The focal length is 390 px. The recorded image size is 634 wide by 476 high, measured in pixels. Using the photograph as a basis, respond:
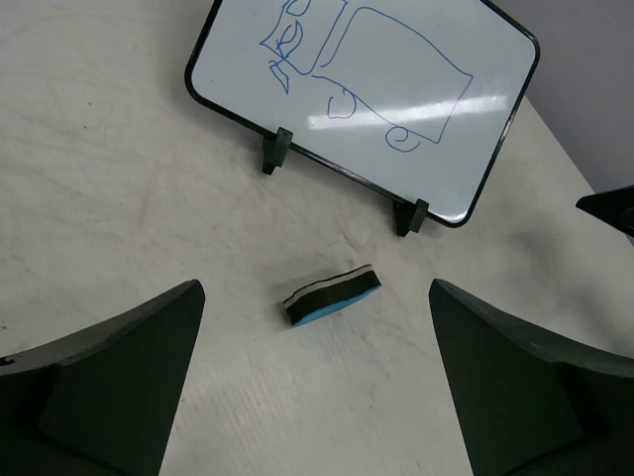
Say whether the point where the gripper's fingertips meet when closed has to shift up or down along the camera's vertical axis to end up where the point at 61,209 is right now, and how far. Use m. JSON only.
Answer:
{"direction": "up", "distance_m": 0.039}

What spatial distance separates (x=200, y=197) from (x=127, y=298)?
0.092 meters

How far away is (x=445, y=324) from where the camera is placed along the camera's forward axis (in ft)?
0.435

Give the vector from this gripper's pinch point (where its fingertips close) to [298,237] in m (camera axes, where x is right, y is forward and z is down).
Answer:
(-0.015, 0.171, -0.023)

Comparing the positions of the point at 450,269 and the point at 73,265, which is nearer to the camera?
the point at 73,265

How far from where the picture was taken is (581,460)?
0.068 m

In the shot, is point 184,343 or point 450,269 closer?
point 184,343

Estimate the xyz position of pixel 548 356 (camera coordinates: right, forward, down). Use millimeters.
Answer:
(46, 78, 23)

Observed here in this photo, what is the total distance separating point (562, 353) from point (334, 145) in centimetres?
28.4

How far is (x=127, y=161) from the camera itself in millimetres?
275

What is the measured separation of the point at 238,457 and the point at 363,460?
88 mm

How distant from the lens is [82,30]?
305mm

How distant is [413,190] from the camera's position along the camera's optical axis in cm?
36.9

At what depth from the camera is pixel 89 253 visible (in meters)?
0.236

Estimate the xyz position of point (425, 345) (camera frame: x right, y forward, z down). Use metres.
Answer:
(0.091, 0.335, 0.087)

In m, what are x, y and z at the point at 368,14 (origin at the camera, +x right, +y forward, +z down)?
(0.042, 0.335, -0.199)

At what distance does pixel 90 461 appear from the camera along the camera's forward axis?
8.0 centimetres

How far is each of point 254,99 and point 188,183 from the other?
8.8 centimetres

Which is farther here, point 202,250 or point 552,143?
point 552,143

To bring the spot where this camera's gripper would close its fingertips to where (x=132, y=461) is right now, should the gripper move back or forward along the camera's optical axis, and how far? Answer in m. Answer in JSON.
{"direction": "back", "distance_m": 0.054}

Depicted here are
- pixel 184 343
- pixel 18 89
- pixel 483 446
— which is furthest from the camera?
pixel 18 89

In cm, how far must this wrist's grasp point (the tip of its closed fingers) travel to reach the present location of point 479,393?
6.8

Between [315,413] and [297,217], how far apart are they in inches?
6.01

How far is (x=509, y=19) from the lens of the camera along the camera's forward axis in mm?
371

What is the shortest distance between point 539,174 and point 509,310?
0.304 m

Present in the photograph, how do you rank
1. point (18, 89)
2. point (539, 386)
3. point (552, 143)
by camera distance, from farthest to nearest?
point (552, 143)
point (18, 89)
point (539, 386)

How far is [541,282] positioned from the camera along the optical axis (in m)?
0.470
